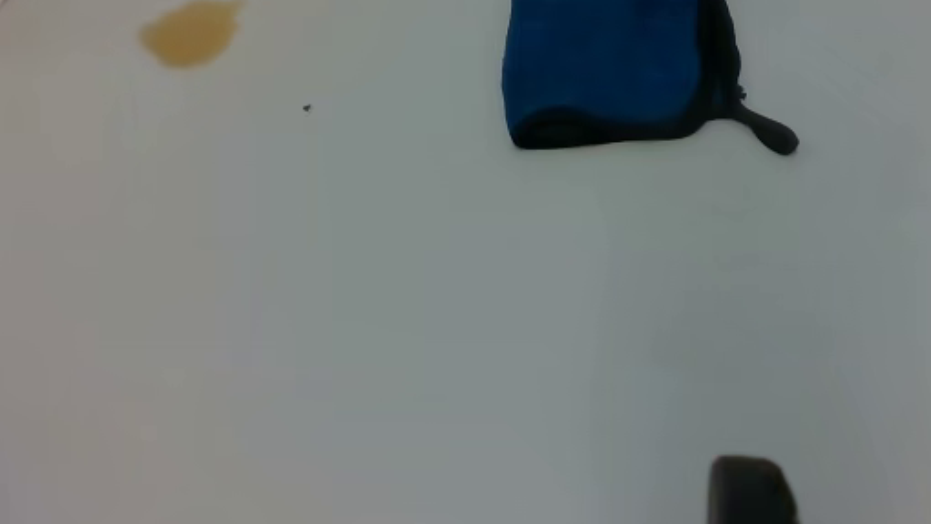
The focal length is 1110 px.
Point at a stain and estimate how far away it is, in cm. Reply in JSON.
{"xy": [190, 33], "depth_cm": 63.4}
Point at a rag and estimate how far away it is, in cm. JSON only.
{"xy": [612, 61], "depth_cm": 59.1}
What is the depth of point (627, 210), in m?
0.56
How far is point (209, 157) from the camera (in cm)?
58.8
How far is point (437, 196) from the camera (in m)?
0.57
